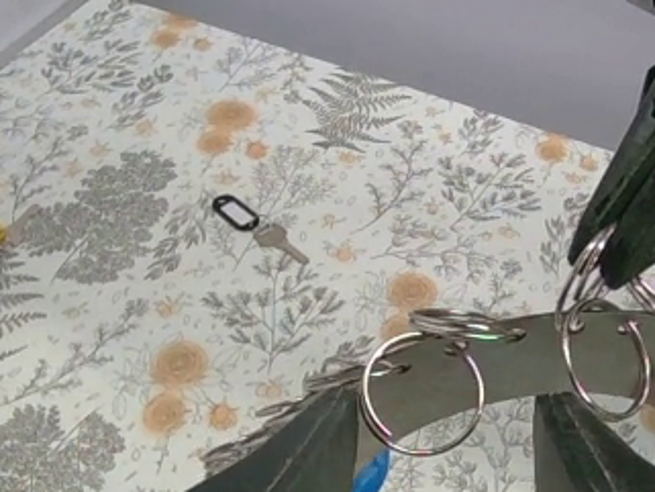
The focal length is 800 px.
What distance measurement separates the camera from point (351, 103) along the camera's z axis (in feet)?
2.597

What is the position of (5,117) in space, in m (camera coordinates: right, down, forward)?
(-0.283, -0.113, 0.775)

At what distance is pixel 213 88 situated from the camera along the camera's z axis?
80.5cm

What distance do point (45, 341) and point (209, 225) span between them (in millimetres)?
155

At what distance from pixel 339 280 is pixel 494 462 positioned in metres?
0.194

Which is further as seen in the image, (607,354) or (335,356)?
(335,356)

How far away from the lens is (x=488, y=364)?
0.158 meters

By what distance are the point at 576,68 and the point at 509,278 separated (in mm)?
260

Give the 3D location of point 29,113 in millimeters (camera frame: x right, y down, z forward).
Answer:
(-264, -118, 779)

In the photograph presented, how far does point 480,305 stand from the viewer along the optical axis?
0.616 metres

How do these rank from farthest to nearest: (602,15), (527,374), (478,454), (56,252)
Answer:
1. (602,15)
2. (56,252)
3. (478,454)
4. (527,374)

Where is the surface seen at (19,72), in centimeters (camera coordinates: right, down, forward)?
(-28.6, -16.2, 82.1)

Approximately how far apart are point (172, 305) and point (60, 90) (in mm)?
290

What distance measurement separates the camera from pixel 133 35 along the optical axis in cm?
86.4

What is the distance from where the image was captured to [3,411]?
563mm

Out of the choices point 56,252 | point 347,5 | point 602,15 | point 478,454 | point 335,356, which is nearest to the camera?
point 478,454

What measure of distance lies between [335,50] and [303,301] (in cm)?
36.8

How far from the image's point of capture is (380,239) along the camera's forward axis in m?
0.665

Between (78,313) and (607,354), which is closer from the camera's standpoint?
(607,354)

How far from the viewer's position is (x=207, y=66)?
82.9cm

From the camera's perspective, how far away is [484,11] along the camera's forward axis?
775 mm

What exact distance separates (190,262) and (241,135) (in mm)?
157

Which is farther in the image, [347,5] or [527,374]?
[347,5]
